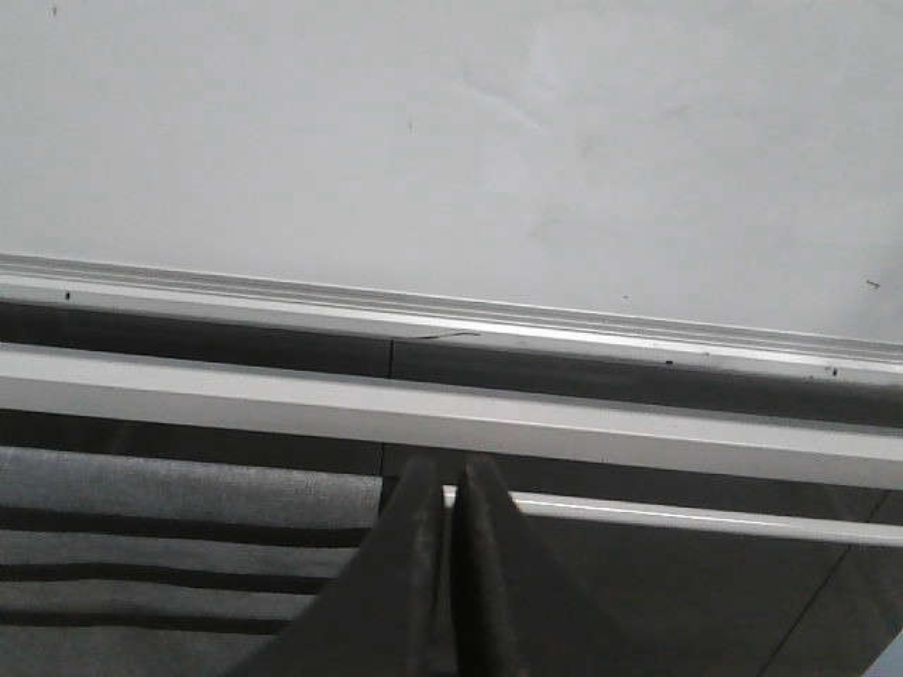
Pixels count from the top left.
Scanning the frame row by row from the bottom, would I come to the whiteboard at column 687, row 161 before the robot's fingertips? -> No.
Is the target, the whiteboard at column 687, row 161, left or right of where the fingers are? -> Right.
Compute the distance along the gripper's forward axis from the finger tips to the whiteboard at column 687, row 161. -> 12.7 cm.
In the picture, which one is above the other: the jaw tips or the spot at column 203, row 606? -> The jaw tips.
